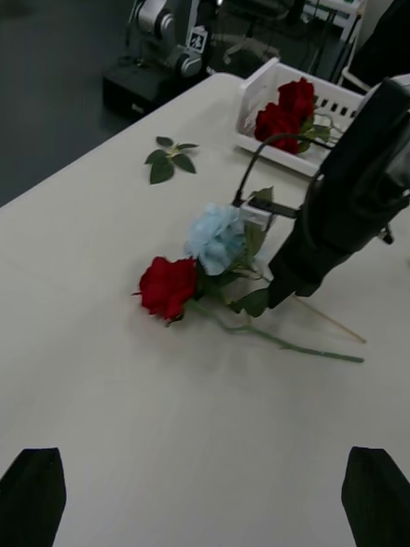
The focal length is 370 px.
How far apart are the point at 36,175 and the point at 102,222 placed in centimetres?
144.4

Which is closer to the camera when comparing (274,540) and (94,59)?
(274,540)

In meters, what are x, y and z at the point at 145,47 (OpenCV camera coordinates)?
(-0.357, -1.365, 2.199)

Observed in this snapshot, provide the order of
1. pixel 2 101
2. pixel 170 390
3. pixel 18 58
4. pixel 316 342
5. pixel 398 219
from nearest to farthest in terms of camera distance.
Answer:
pixel 170 390, pixel 316 342, pixel 398 219, pixel 2 101, pixel 18 58

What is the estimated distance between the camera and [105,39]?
119.44 inches

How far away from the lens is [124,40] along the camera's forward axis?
3100mm

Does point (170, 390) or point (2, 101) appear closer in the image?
point (170, 390)

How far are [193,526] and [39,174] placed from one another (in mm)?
1806

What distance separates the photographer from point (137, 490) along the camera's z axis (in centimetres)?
33.4

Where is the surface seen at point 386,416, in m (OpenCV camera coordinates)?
(0.220, 0.174, 0.438)

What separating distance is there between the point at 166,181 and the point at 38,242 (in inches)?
9.91

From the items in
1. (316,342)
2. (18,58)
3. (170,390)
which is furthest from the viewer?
(18,58)

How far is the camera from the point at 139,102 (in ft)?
7.045

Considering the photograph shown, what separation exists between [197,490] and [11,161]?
6.197 feet

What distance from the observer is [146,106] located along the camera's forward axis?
214.4cm

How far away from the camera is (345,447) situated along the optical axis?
0.402 metres

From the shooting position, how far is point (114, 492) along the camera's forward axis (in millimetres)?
329

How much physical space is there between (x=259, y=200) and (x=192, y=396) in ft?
0.806

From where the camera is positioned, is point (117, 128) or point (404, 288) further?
point (117, 128)

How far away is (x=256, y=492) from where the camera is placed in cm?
35.4

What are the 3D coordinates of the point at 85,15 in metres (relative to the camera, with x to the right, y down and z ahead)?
(-1.083, -2.335, 3.296)

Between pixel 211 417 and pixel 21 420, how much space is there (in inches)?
7.52

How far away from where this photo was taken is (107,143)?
2.280ft
